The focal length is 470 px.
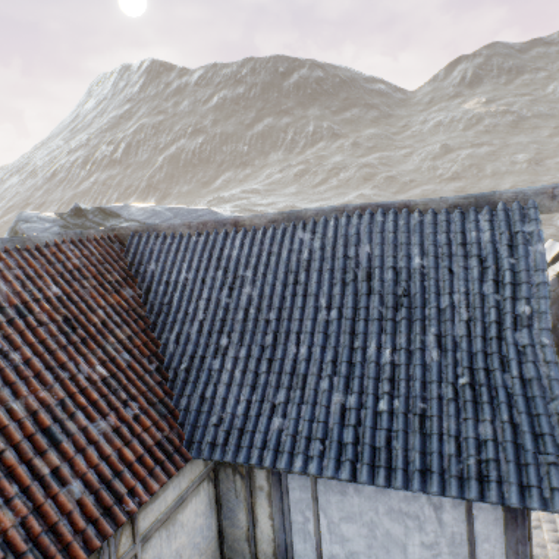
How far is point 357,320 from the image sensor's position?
6641 mm

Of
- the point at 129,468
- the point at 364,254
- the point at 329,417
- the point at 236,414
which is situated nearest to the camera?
the point at 129,468

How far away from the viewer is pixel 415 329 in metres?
6.26

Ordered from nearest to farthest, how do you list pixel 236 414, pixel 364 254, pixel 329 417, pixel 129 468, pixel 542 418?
pixel 542 418, pixel 129 468, pixel 329 417, pixel 236 414, pixel 364 254

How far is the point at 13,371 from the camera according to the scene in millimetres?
5630

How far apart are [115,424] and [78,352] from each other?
118 cm

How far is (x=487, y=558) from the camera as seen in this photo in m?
6.15

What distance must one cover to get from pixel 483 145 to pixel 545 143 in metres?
8.36

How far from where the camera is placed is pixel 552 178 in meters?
56.8

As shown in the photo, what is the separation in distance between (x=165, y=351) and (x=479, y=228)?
507 centimetres

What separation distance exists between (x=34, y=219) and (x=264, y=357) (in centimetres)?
2119

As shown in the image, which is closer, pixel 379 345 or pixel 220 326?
pixel 379 345

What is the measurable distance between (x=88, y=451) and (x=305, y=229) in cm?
442

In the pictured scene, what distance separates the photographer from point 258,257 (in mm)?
7787

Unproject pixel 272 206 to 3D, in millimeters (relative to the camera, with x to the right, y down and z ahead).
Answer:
(-969, -9650, 59760)

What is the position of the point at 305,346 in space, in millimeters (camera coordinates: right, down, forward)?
(362, 905, 6667)

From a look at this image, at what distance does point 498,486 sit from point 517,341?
165 centimetres

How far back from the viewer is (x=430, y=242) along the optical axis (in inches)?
267

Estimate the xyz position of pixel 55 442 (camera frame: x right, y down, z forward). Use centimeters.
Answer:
(-247, 176, 531)

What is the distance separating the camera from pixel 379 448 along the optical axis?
5.70 metres

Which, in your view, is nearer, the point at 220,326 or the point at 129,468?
the point at 129,468

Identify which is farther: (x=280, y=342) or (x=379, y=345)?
(x=280, y=342)

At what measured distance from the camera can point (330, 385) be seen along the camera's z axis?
247 inches
